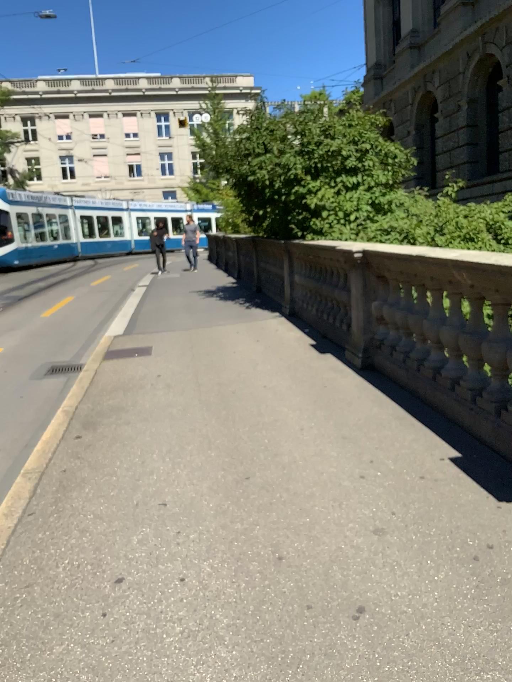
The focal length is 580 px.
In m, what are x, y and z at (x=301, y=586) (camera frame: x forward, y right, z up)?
(2.18, 0.17, -0.93)

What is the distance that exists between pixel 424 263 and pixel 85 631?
2.87 m

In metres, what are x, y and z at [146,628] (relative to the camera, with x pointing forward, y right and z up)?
(2.02, -0.39, -1.02)

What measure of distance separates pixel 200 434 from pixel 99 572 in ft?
4.84

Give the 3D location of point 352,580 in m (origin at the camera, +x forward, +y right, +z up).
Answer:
(2.18, 0.36, -0.91)

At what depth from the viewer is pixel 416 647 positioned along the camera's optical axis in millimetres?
1827

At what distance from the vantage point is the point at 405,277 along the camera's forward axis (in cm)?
407

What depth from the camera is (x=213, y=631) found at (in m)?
1.98

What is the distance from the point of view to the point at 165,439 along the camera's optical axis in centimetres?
372

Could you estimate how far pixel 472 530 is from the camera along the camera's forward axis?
245cm

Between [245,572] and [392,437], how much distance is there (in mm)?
1493

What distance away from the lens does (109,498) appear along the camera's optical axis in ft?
9.84

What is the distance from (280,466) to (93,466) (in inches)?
43.4

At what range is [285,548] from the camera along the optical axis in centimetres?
243

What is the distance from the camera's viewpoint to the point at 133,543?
8.40ft

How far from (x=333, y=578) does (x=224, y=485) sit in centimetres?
98

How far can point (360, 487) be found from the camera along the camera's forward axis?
2.89 metres

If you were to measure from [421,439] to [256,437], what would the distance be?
101 cm
